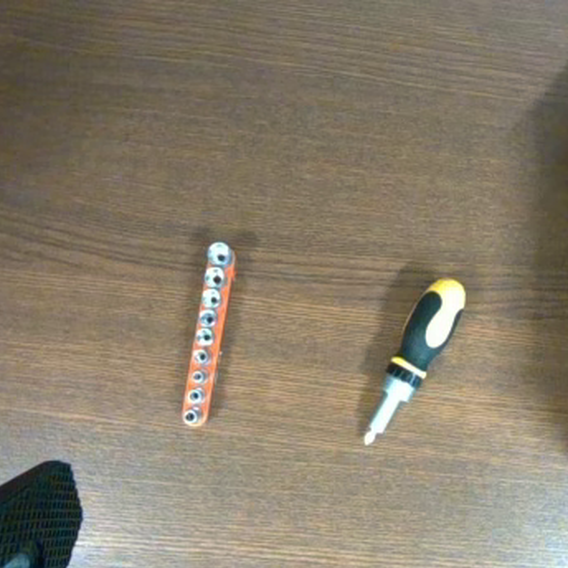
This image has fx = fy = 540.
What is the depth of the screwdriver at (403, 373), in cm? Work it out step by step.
Real span ≈ 11.9 cm
Endpoints: (366, 442), (454, 281)
Span in the image = √((454 - 366)² + (442 - 281)²) = 183 px
Depth = focal length · real span / span in the image = 540 · 11.9 / 183 = 35.1 cm
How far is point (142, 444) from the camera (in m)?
0.349
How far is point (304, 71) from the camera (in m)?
0.408
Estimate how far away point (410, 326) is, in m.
0.346
